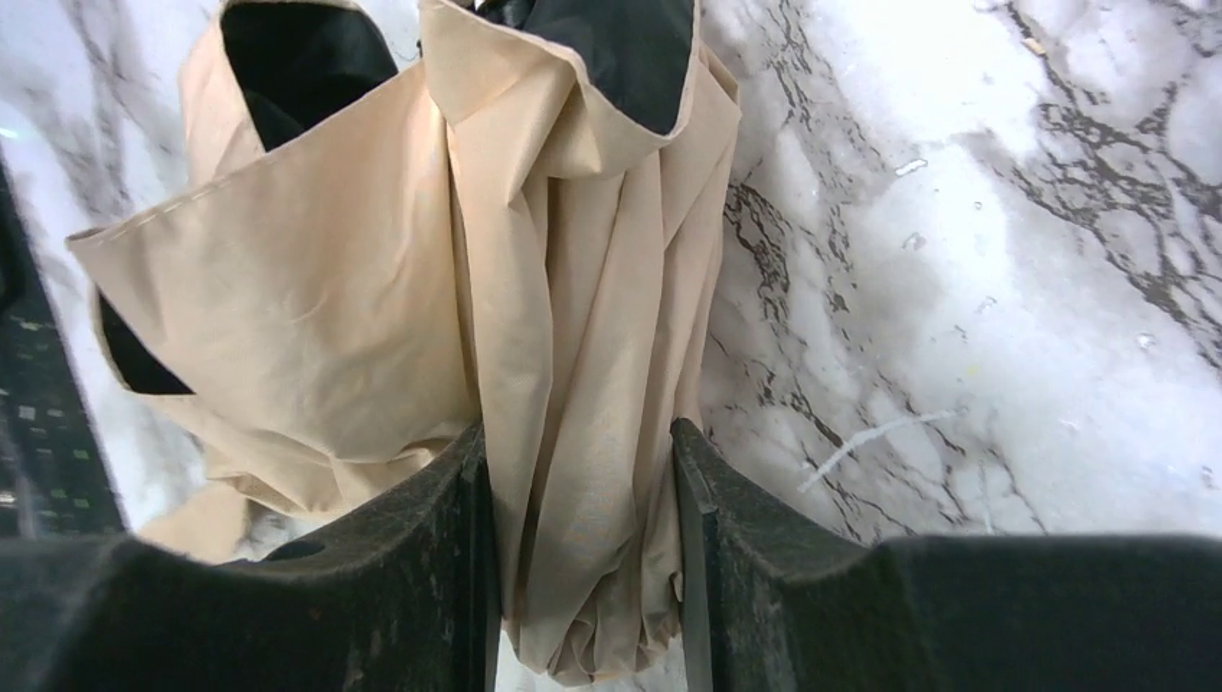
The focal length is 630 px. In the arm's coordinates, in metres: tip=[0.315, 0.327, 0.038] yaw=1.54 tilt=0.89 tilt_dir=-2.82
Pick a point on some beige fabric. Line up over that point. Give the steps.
Beige fabric: pixel (434, 270)
Going straight down, the gripper lands at: (635, 412)
Gap right in the image ≈ -0.012 m
Gap up in the image ≈ 0.036 m
Image right, in the arm's axes = (cos(yaw), sin(yaw)) = (cos(1.54), sin(1.54)) = (0.031, 1.000)
Image up, in the arm's axes = (-sin(yaw), cos(yaw)) = (-1.000, 0.031)
Move = gap right * image right + gap up * image up = -0.012 * (0.031, 1.000) + 0.036 * (-1.000, 0.031) = (-0.036, -0.011) m
Target = tip + move = (0.315, 0.327) + (-0.036, -0.011) = (0.279, 0.316) m
Length of the move = sqrt((-0.036)^2 + (-0.011)^2) = 0.038 m
Already lined up (within 0.02 m)? 0.038 >= 0.02, so no
